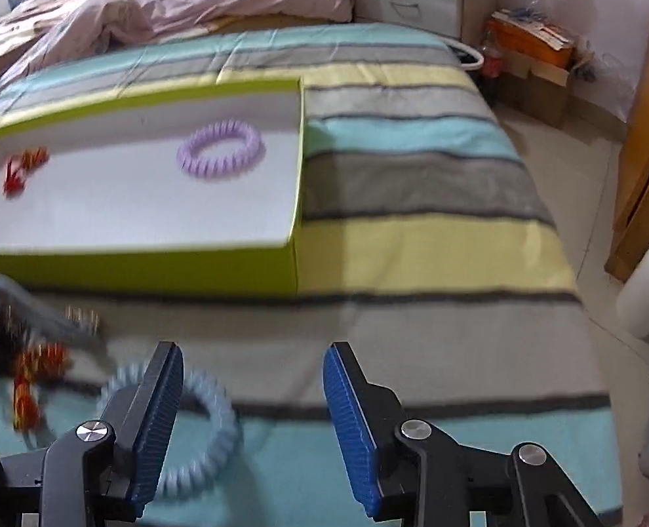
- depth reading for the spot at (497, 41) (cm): 115.1
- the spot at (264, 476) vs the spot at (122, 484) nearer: spot at (122, 484)
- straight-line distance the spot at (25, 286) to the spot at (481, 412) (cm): 22.8
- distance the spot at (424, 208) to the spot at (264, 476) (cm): 15.0
